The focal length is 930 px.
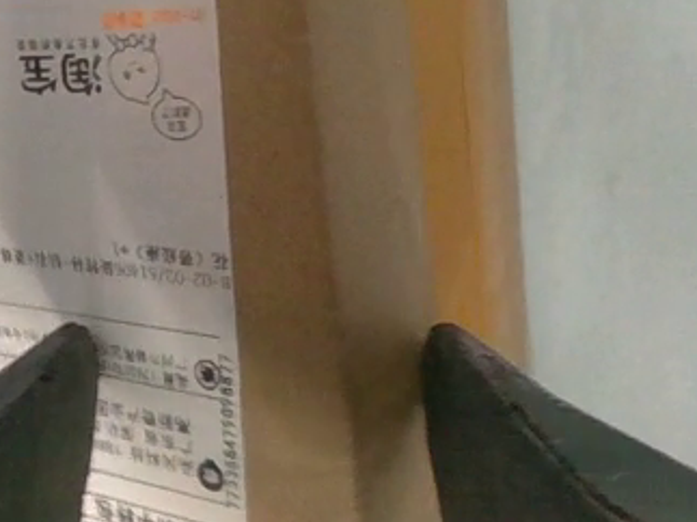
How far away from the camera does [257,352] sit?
13.2 cm

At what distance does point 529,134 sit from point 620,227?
2.8cm

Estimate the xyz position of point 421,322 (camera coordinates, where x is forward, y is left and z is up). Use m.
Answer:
(0.142, -0.011, -0.009)

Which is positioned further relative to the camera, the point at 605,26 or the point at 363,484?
the point at 605,26

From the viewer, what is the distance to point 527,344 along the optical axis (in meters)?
0.22

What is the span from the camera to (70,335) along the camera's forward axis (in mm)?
134

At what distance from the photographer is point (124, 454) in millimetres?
148

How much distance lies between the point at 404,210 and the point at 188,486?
54mm

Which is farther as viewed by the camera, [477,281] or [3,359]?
[477,281]

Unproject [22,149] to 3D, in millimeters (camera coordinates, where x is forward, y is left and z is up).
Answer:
(140, 51, 17)

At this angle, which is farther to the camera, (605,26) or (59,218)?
(605,26)

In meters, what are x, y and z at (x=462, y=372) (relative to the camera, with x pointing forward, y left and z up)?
(0.124, -0.015, -0.014)

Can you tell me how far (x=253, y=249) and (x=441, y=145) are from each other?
0.140 feet

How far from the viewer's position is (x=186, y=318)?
0.14 meters

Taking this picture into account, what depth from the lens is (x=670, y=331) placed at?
211 mm

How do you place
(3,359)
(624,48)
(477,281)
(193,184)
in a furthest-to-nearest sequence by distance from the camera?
1. (624,48)
2. (477,281)
3. (3,359)
4. (193,184)

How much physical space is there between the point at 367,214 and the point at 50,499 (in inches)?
2.22

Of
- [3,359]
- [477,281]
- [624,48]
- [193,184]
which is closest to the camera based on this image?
[193,184]

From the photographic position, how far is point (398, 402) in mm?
138

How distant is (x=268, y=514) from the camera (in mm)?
139

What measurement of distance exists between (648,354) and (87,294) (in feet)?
0.42

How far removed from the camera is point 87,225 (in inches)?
5.46

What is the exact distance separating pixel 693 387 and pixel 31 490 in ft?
0.50
